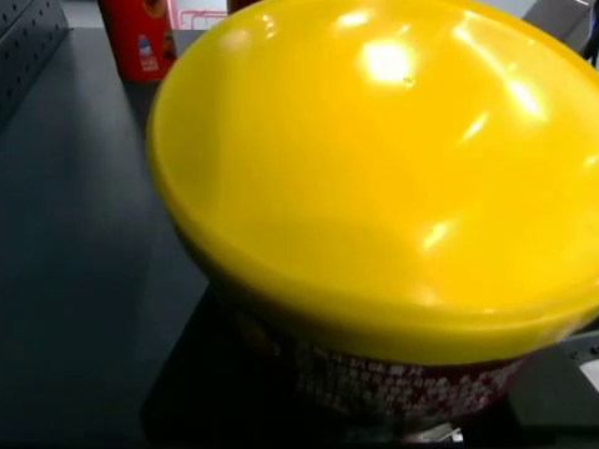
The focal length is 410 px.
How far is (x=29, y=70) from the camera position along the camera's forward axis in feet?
1.530

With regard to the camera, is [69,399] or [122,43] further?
[122,43]

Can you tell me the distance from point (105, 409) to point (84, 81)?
0.387 metres

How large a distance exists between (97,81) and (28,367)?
344 millimetres

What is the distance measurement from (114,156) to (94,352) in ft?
0.655

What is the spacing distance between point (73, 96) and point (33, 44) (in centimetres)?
8.4

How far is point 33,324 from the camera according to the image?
26.4 cm

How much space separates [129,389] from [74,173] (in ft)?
0.717

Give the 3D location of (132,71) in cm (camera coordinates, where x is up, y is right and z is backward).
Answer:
(15.8, -17.2, -43.6)

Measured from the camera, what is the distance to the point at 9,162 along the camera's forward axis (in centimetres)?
38.5

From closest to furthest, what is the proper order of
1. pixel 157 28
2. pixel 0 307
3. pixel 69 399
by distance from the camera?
pixel 69 399 < pixel 0 307 < pixel 157 28

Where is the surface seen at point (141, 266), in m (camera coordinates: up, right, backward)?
(-0.030, -0.111, -0.294)

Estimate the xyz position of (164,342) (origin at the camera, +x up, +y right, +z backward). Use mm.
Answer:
(-72, -82, -253)

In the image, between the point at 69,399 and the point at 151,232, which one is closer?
the point at 69,399

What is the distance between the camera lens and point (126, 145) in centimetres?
39.7

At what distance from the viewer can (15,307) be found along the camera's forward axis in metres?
0.273

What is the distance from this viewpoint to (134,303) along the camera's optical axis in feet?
0.894

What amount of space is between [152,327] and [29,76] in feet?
1.209

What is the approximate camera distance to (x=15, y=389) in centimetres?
23.5

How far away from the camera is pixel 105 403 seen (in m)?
0.229

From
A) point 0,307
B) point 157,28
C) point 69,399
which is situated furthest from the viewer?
point 157,28

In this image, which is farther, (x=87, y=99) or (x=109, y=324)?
(x=87, y=99)

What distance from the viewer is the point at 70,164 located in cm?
37.9
